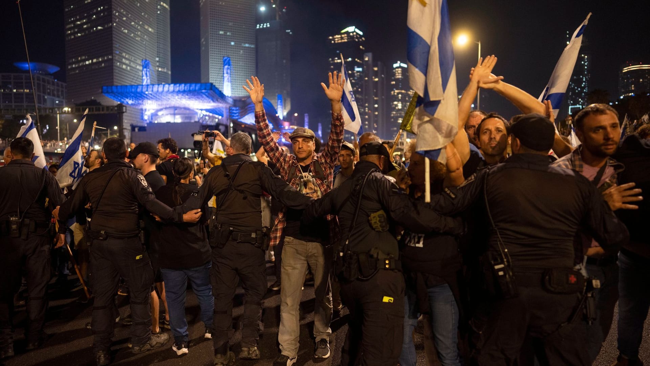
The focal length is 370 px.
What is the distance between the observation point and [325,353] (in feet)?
13.5

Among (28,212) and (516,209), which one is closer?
(516,209)

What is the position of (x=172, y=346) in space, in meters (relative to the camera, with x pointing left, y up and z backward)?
(1.84, -1.96, -4.46)

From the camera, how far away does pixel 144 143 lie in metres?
5.01

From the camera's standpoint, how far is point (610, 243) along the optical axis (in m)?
2.35

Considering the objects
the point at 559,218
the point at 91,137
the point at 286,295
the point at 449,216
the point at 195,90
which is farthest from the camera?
the point at 195,90

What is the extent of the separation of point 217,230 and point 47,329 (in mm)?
3177

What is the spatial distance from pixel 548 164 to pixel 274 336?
3715 mm

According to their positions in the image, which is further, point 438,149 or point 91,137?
point 91,137

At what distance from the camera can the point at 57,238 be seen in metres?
6.04

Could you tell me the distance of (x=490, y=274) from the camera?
2.41 metres

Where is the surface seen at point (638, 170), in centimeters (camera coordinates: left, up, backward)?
(-246, 10, -291)

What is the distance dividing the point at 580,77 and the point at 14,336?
232 ft

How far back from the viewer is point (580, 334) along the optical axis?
238cm

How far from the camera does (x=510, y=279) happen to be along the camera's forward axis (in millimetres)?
2330

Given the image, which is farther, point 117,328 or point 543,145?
point 117,328

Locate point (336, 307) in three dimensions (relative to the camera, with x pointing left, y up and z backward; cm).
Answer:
(-16, -176, -526)

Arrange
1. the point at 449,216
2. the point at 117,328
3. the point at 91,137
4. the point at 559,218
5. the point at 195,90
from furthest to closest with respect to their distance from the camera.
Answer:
the point at 195,90 > the point at 91,137 > the point at 117,328 > the point at 449,216 > the point at 559,218

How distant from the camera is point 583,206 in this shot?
92.4 inches

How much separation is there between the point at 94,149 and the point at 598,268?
7110 millimetres

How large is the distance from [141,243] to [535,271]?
396 cm

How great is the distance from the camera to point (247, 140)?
420 cm

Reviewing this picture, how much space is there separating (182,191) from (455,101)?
320 cm
